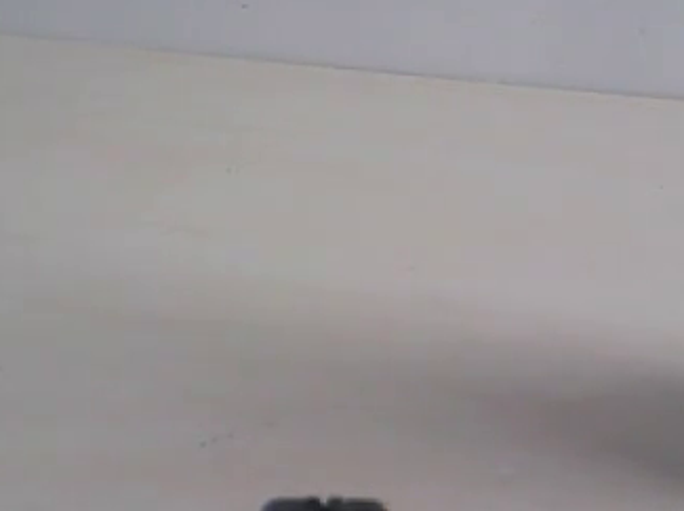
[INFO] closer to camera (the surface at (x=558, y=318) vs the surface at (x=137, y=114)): the surface at (x=558, y=318)
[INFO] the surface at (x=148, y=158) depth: 55.2 cm
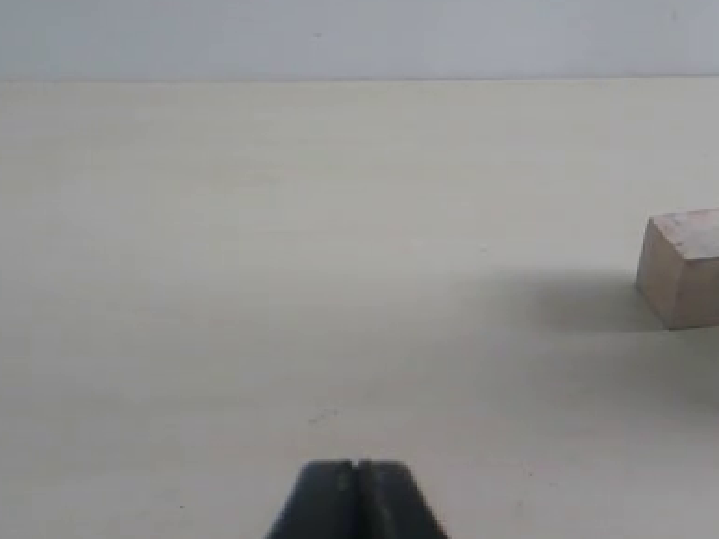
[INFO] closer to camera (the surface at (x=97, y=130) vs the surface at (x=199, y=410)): the surface at (x=199, y=410)
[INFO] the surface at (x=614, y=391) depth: 39.4 cm
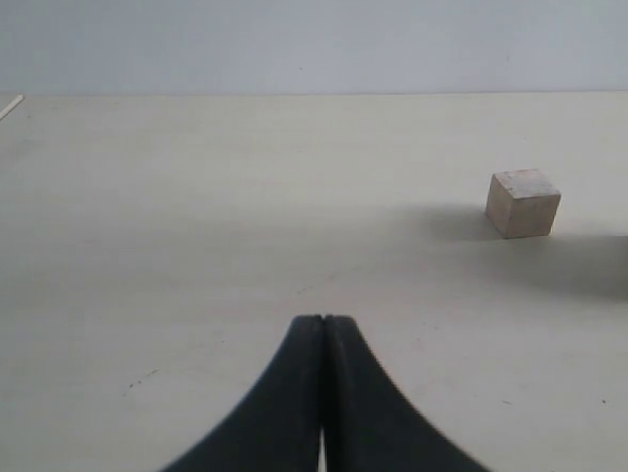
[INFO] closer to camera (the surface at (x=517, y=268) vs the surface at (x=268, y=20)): the surface at (x=517, y=268)
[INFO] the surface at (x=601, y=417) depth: 30.1 cm
